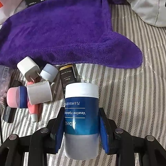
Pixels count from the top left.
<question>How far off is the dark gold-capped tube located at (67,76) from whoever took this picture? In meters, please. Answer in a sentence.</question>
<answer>From the look of it, the dark gold-capped tube located at (67,76) is 0.149 m from the camera.</answer>
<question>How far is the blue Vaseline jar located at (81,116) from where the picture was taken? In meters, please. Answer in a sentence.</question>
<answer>In this image, the depth of the blue Vaseline jar located at (81,116) is roughly 0.091 m.</answer>
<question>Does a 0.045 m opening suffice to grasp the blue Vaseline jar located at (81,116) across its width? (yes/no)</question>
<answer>Yes.</answer>
